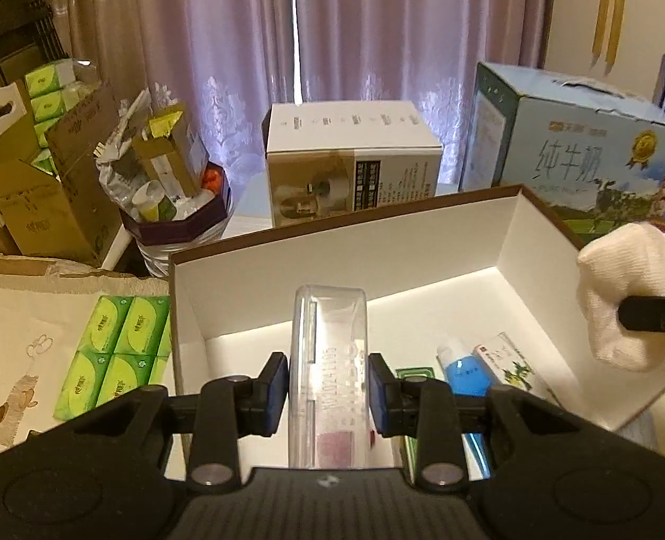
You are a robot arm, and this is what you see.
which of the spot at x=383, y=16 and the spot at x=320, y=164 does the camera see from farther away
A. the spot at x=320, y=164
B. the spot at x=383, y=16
B
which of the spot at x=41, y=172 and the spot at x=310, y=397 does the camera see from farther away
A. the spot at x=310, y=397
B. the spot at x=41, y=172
B
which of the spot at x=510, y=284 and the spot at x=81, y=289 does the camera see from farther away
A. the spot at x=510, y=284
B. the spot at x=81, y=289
B
